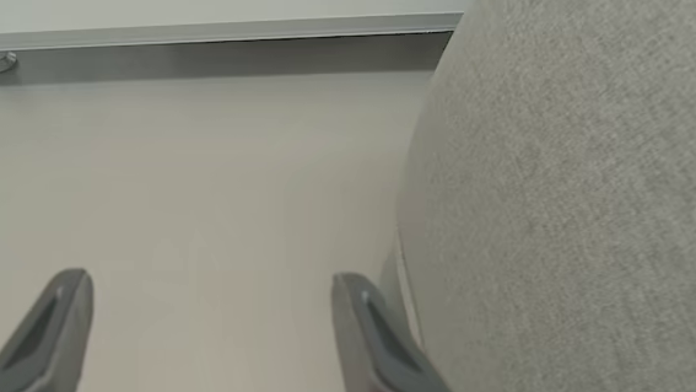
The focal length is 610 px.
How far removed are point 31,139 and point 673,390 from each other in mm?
565

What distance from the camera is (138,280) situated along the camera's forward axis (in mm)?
471

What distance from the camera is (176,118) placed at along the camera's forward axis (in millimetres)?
593

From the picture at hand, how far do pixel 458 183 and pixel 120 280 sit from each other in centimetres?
30.5

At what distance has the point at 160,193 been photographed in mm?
531

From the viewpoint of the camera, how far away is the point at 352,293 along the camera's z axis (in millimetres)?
103

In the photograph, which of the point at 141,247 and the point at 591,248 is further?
the point at 141,247

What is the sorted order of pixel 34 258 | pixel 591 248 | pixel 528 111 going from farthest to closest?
1. pixel 34 258
2. pixel 528 111
3. pixel 591 248

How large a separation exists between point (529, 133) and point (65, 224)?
1.342 ft

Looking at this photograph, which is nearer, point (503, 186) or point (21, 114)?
point (503, 186)

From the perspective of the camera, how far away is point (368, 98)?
631 millimetres

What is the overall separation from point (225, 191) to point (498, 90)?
330mm

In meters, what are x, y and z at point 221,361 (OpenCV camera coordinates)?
(-0.092, 0.124, 0.436)

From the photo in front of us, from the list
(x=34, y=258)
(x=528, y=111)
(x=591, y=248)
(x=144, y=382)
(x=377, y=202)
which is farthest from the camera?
(x=377, y=202)

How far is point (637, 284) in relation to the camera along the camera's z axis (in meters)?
0.18

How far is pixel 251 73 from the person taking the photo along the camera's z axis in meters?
0.65

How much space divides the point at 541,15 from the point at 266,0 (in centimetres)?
36.5

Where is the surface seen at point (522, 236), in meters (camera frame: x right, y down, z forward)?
(0.057, 0.015, 0.226)

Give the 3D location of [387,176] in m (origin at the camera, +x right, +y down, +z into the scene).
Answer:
(0.032, -0.016, 0.568)

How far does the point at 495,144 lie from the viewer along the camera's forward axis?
0.825 feet

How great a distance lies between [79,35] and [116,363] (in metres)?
0.33

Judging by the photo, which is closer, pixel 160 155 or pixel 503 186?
pixel 503 186

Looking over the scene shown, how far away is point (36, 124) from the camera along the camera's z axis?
1.877ft
